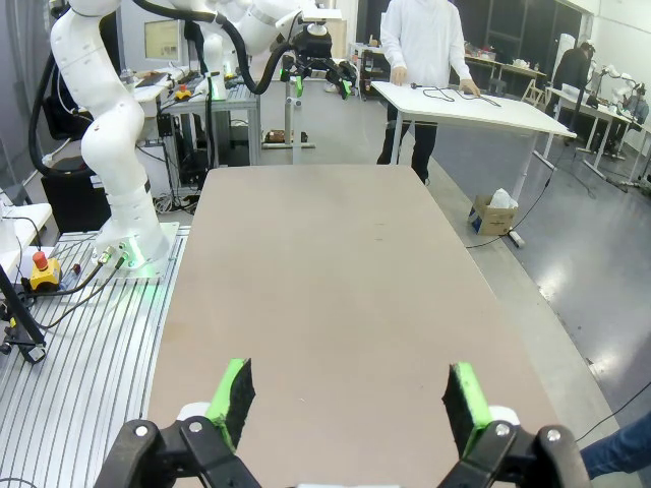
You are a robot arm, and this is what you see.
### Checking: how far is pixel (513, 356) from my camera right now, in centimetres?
It's roughly 54.2 cm from the lens.

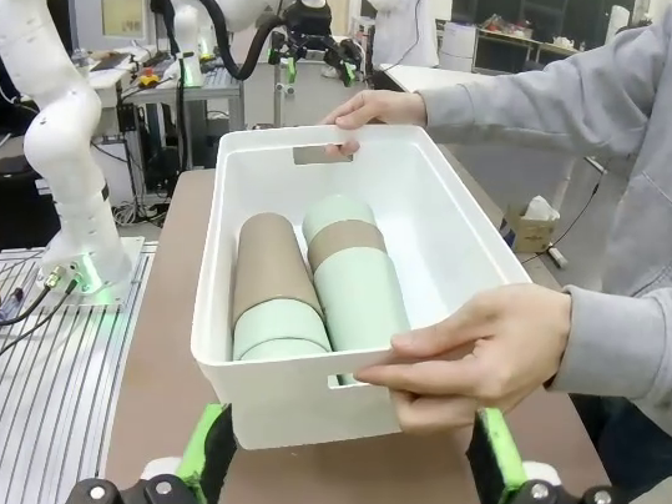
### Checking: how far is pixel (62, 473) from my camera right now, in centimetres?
It's roughly 53.0 cm from the lens.

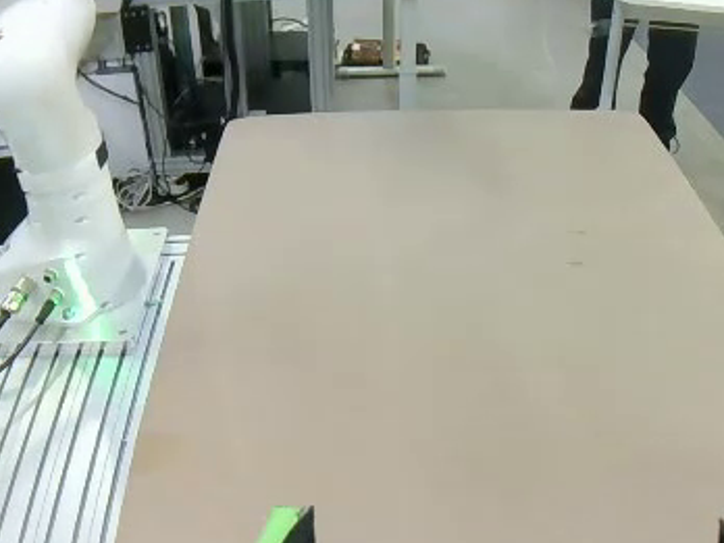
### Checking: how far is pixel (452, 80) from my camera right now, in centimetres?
It's roughly 346.4 cm from the lens.

